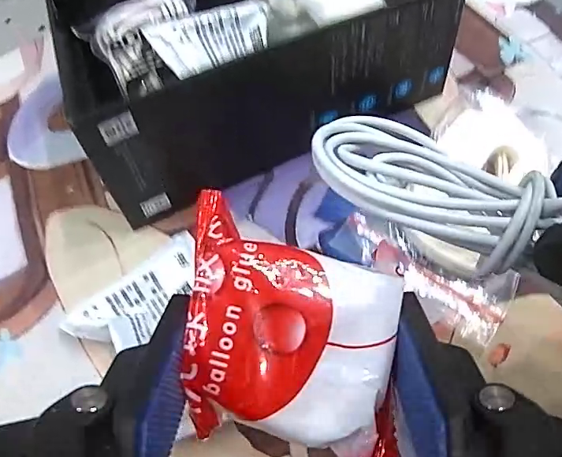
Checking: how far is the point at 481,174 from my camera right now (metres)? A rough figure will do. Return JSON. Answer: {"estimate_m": 0.12}
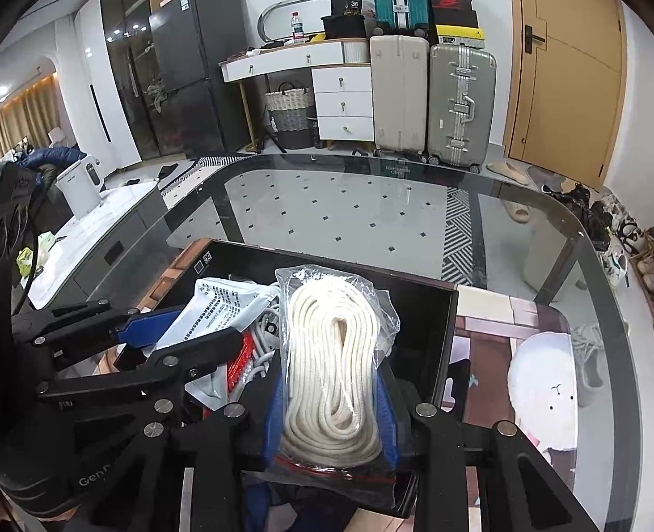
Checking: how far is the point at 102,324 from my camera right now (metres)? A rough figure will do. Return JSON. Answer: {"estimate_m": 0.11}
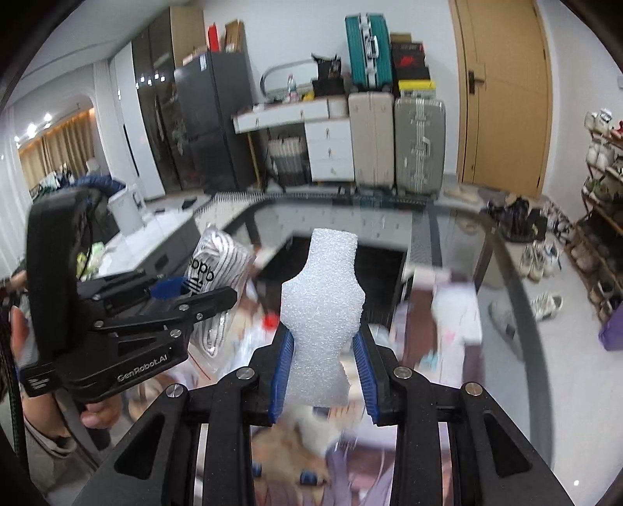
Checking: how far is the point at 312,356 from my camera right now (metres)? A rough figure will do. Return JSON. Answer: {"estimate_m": 0.11}
